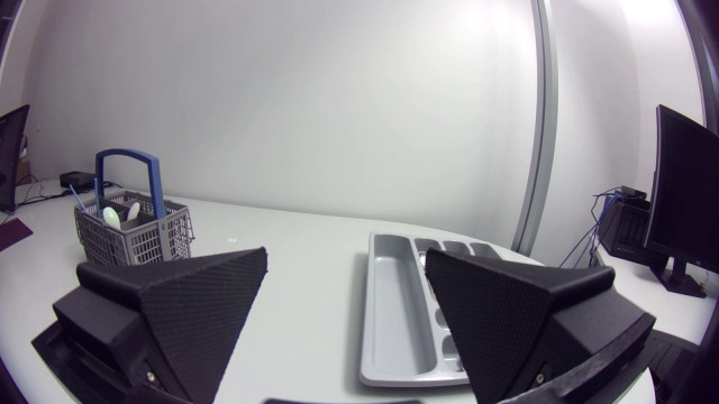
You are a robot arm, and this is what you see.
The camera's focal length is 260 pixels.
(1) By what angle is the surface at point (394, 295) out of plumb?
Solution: 90 degrees.
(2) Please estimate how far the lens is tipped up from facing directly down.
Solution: 76 degrees.
